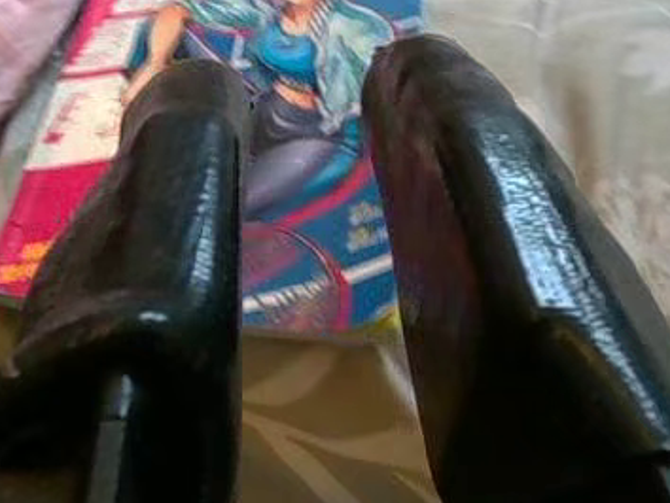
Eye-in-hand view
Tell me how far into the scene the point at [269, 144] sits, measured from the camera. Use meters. It's about 0.282 meters away.
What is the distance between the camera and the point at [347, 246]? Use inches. Approximately 10.3 inches.
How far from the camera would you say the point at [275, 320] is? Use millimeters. 253 millimeters from the camera.
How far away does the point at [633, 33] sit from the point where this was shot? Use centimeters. It's 32.6 centimeters away.
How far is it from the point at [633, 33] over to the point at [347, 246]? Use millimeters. The distance is about 169 millimeters.
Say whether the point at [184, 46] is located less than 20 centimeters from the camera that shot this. No
